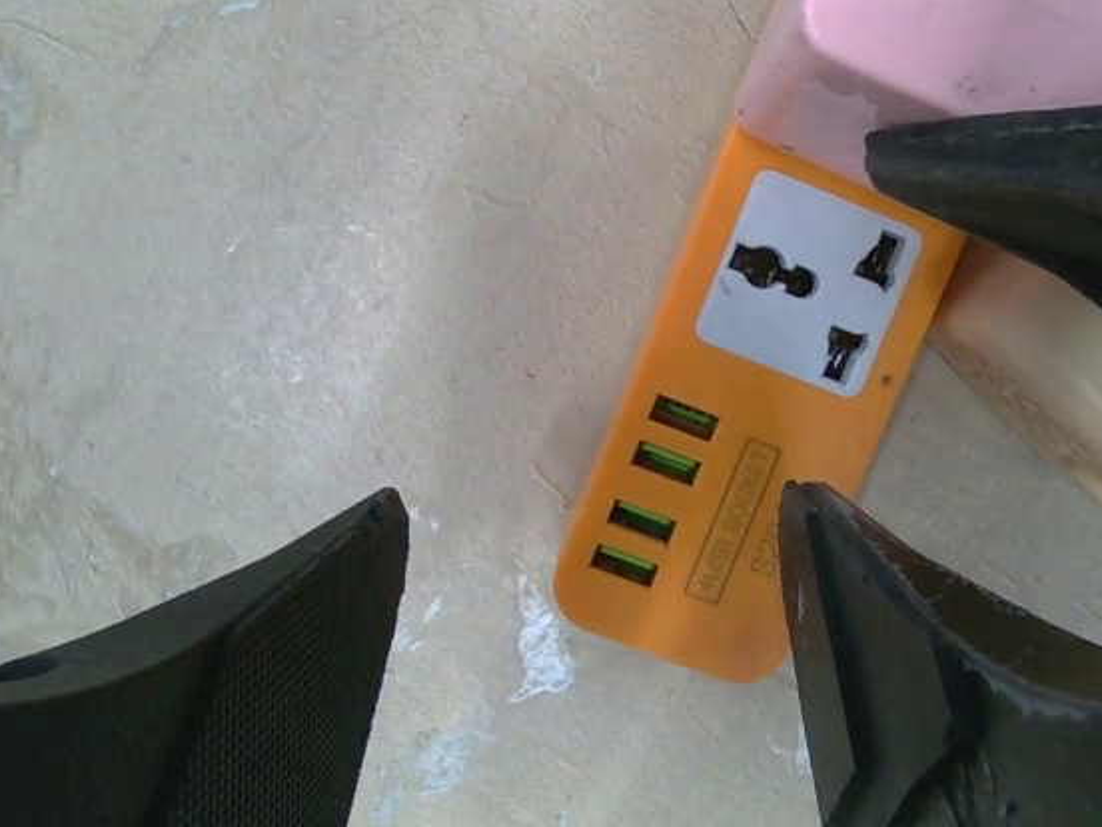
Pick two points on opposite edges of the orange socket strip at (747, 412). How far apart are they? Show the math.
Actual span ≈ 4.8 cm
Edge pixels: (637, 368), (868, 462)
Span in the image = √((868 - 637)² + (462 - 368)²) = 249 px
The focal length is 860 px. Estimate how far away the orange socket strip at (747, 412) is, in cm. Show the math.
Depth = focal length · actual span / span in the image = 860 · 4.8 / 249 = 16.6 cm
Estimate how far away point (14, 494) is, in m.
0.200
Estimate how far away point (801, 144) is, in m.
0.141
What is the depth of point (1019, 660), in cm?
7.6
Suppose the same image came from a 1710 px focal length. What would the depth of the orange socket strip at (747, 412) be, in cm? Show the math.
Depth = focal length · actual span / span in the image = 1710 · 4.8 / 249 = 33.0 cm
